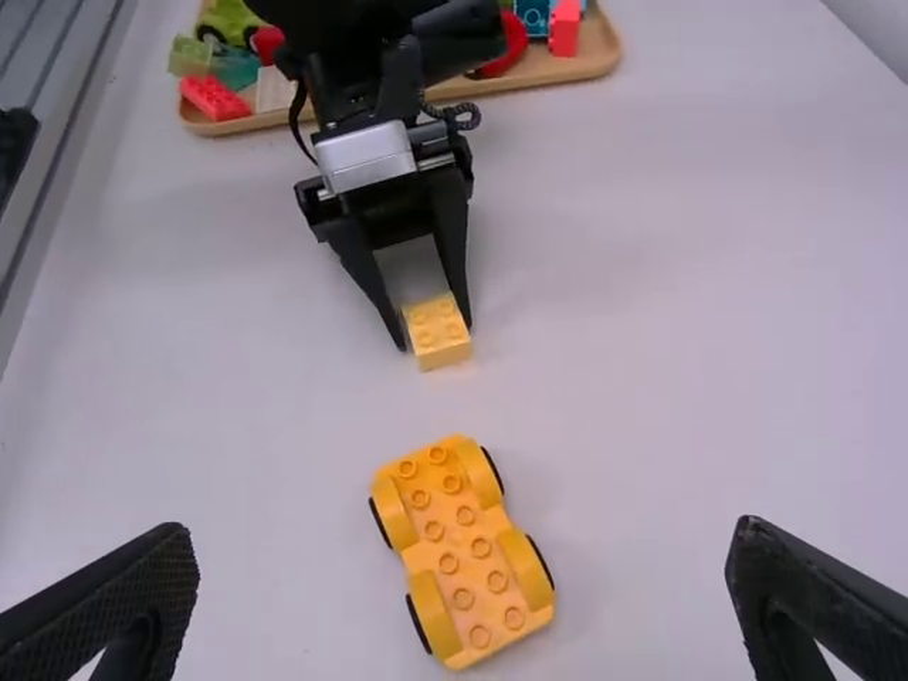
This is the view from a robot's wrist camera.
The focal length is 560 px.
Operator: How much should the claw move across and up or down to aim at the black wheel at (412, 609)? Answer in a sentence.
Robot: Before approaching the black wheel at (412, 609), the arm must first move 2.0 cm left and 13.0 cm down.
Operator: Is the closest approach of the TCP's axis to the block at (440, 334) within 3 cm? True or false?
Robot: false
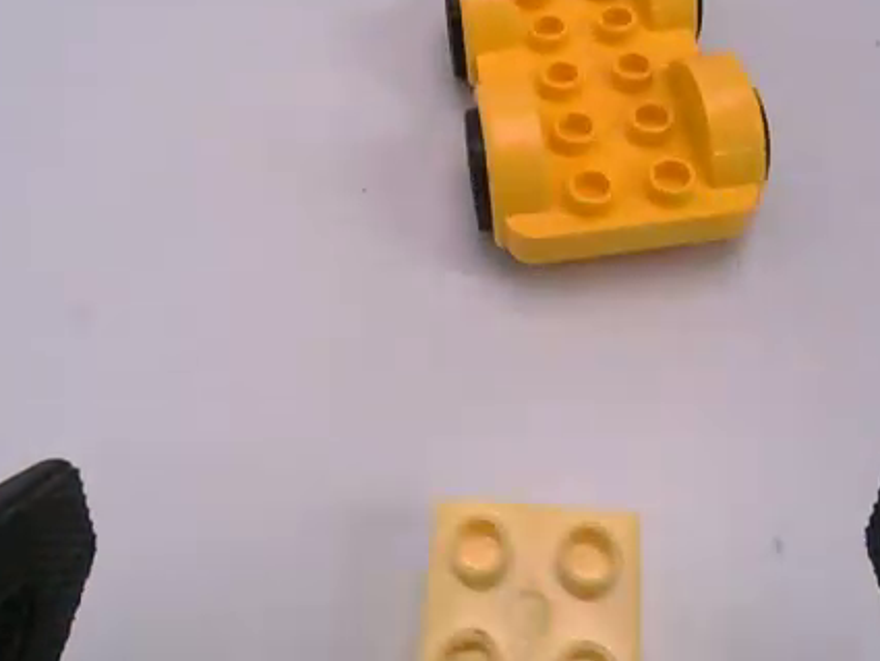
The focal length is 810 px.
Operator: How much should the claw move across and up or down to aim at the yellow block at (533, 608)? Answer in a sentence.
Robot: Before approaching the yellow block at (533, 608), the arm must first move 0.7 cm right and 3.2 cm down.
